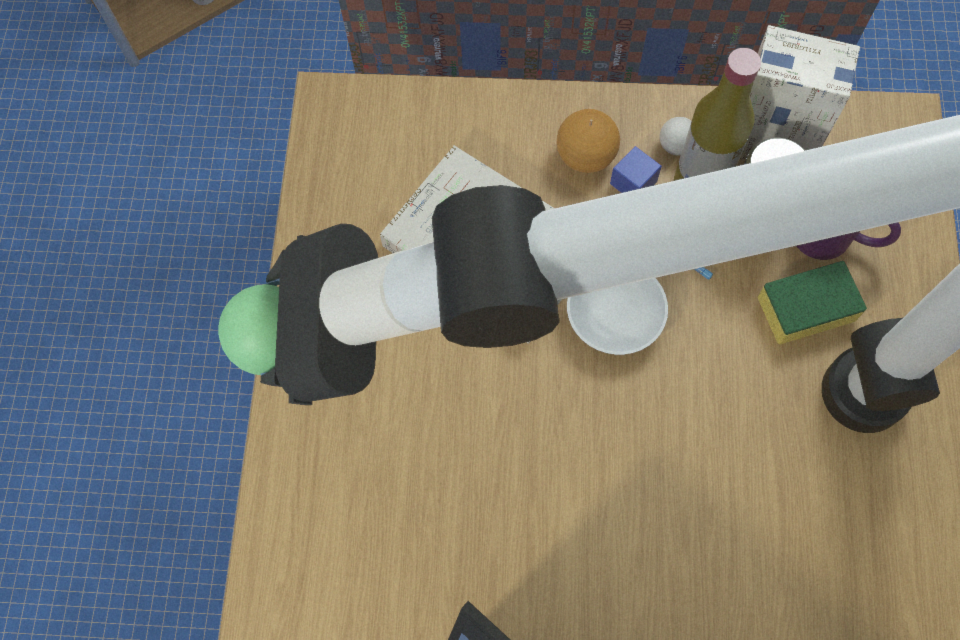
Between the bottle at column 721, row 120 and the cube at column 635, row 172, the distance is 6 in.
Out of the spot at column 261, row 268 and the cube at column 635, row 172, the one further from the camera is the spot at column 261, row 268.
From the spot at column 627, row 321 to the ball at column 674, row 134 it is 9 in.
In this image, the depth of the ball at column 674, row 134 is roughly 45 in.
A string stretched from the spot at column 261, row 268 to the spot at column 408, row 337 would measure 37 in.
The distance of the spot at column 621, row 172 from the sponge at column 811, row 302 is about 10 in.
